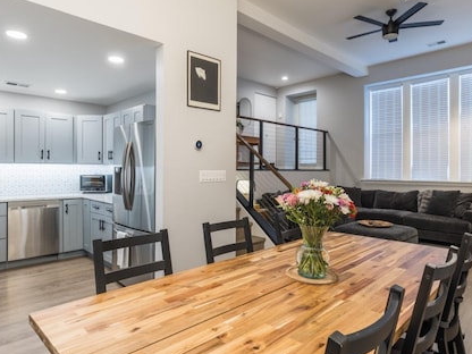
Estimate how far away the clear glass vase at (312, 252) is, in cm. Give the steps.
Edges: (315, 226), (310, 279)
Actual size ≈ 26.3 cm
Size in the image = sqrt((315 - 310)^2 + (279 - 226)^2) = 53 px
Focal length ≈ 310 px
Depth = focal length * actual size / size in the image = 310 * 26.3 / 53 = 153.8 cm
